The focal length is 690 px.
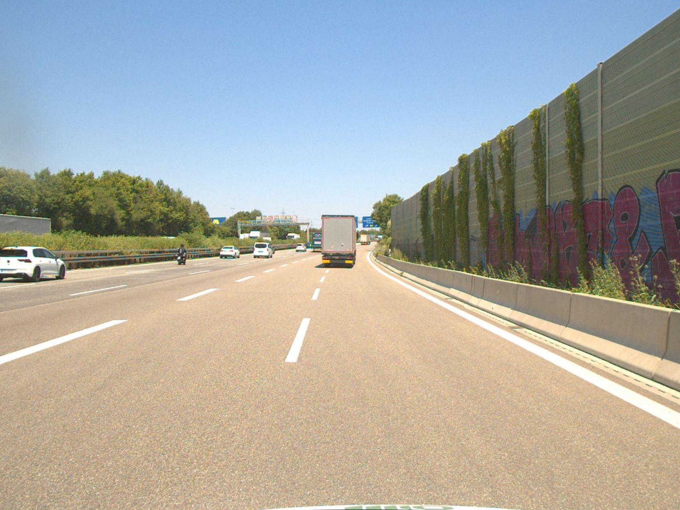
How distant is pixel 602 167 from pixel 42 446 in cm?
1326

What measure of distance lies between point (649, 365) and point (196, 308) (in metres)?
12.1

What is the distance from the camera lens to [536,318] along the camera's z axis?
13.7m

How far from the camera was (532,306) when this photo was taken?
14.3 meters

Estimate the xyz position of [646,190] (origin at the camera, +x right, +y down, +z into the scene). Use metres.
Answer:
(5.99, -1.20, 13.21)

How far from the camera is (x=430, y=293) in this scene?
80.0ft

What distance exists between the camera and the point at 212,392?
7527 millimetres

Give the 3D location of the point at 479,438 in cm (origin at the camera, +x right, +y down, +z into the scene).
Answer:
(116, 145, 565)

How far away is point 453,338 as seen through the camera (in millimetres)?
12219

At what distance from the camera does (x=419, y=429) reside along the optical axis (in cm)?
592

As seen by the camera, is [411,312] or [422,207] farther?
[422,207]

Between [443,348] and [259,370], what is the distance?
130 inches

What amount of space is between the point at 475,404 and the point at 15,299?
17.9 meters

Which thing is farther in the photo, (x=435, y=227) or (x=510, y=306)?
(x=435, y=227)

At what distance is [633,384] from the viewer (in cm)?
804

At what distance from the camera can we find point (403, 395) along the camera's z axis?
7.25 meters

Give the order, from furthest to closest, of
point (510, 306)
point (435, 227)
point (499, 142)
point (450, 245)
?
point (435, 227) → point (450, 245) → point (499, 142) → point (510, 306)

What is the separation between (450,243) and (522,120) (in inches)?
550

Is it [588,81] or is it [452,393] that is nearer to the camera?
[452,393]

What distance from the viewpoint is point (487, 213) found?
26.9 meters

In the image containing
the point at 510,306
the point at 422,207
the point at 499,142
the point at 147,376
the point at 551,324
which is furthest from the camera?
the point at 422,207

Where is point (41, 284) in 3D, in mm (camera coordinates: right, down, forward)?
(-12090, 1159, 28228)

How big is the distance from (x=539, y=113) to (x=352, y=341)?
38.1 feet
